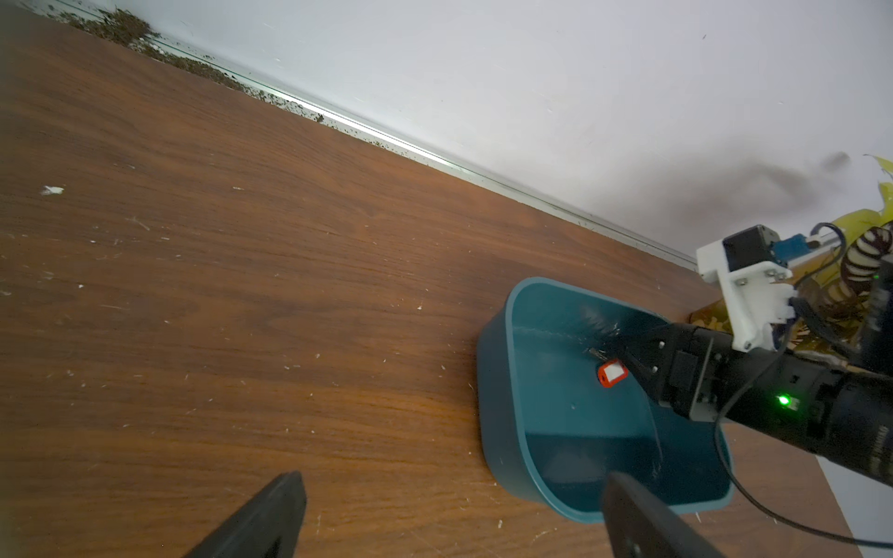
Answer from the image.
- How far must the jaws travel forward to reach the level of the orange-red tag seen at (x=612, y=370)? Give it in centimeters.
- 20.0 centimeters
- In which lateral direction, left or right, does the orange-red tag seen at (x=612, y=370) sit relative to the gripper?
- right
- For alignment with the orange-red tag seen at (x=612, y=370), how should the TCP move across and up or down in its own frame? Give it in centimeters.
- right: 17.3 centimeters, down: 12.1 centimeters
